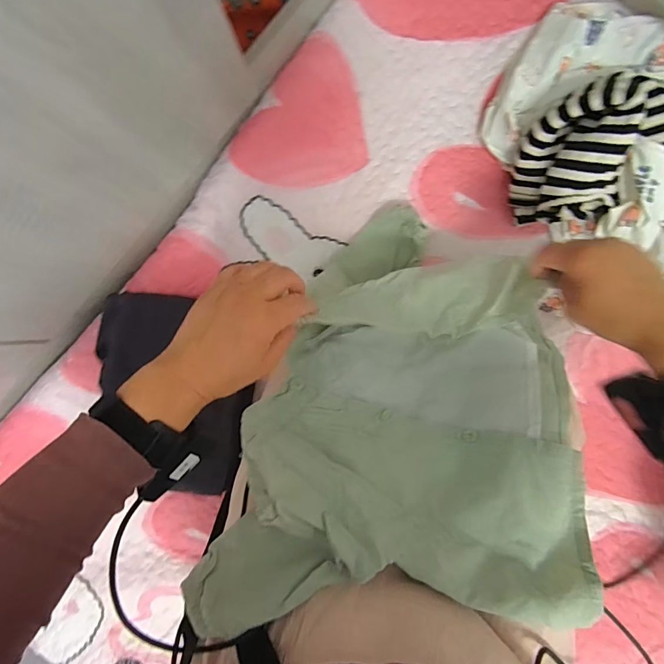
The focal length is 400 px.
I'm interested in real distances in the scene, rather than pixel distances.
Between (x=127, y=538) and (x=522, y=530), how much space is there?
523 mm

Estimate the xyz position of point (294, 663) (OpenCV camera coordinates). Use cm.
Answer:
(-3.1, 26.6, 32.5)

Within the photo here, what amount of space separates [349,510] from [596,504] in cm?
39.4

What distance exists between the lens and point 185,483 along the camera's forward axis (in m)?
0.551

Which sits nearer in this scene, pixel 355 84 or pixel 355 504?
pixel 355 504

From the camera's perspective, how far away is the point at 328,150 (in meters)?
0.526

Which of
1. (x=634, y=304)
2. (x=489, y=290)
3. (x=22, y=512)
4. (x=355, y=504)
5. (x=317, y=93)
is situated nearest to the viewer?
(x=22, y=512)

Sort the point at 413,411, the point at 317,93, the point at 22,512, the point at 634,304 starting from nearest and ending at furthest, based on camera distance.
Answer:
the point at 22,512 < the point at 634,304 < the point at 413,411 < the point at 317,93

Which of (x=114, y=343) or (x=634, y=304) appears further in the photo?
(x=114, y=343)

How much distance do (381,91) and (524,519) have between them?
0.527 metres

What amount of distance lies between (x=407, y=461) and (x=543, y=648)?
0.651 ft

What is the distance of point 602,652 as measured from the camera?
546 mm

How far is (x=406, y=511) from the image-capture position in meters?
0.385

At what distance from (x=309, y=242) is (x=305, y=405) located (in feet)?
0.769

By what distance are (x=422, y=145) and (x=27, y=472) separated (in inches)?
21.31

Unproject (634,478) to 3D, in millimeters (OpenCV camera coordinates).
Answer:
(401, 193, 540)

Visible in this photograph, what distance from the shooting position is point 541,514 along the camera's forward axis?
39.2cm

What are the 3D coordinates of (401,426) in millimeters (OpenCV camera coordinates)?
(74, 101, 435)

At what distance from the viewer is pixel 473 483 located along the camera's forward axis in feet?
1.355

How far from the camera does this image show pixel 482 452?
1.389 ft

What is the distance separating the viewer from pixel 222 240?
53.3cm

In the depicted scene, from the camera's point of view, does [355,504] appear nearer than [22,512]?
No

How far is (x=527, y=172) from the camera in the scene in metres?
0.487
